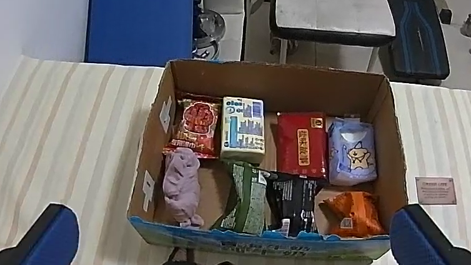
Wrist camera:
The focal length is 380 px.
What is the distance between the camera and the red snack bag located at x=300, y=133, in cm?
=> 58.5cm
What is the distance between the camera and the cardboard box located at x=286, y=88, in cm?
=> 58.8cm
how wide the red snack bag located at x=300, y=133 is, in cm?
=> 7.6cm
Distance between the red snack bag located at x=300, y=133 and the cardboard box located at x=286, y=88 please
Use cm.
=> 7.3cm
